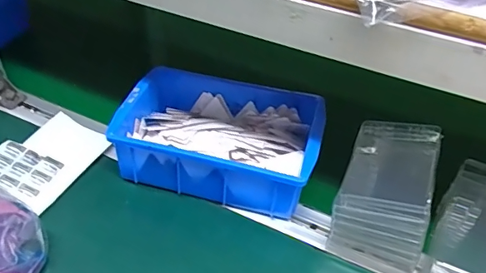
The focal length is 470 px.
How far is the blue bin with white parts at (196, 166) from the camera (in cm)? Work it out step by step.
Endpoints: (115, 113), (317, 161)
Physical span ≈ 21.8 cm
Apparent span = √((317 - 115)² + (161 - 113)²) = 208 px
Distance = focal length · physical span / apparent span = 470 · 21.8 / 208 = 49.3 cm
